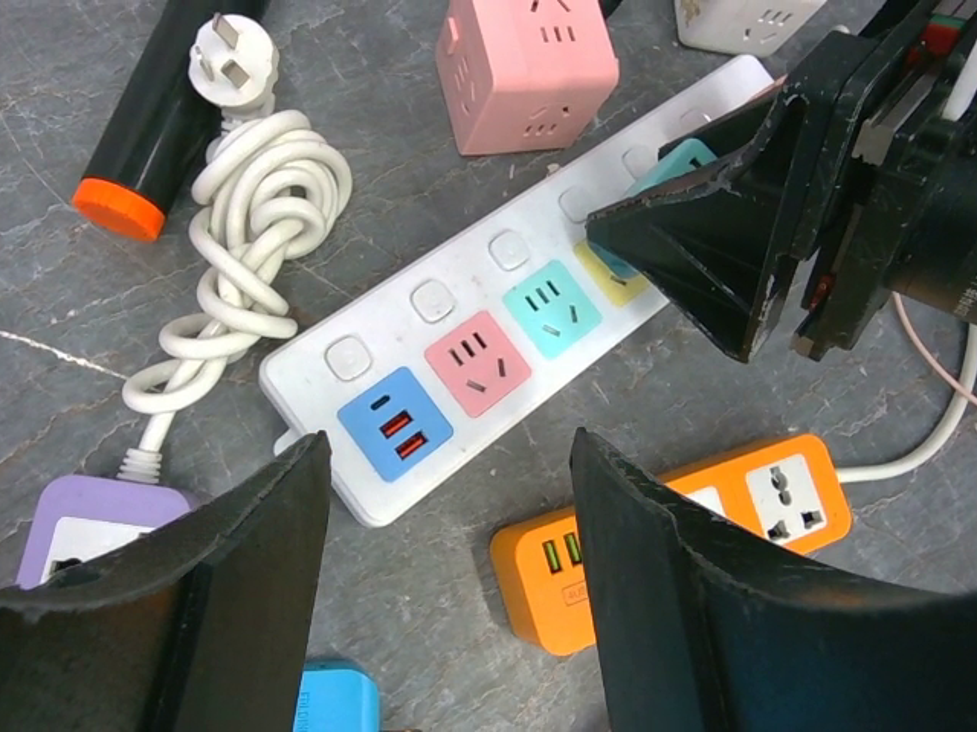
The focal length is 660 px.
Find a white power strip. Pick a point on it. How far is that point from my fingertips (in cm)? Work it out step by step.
Where the fingertips would meet: pixel (451, 450), depth ~ 14.9 cm
White power strip: pixel (434, 362), depth ~ 26.3 cm
Ahead = object depth - fingertip depth = 26.3 - 14.9 = 11.4 cm
Right of the fingertips ~ -0.9 cm
Down from the fingertips ~ -2.1 cm
Distance = sqrt(ahead**2 + right**2 + down**2) = sqrt(11.4**2 + (-0.9)**2 + (-2.1)**2) = 11.6 cm
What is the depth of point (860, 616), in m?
0.043
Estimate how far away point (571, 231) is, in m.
0.292
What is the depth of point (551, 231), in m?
0.290
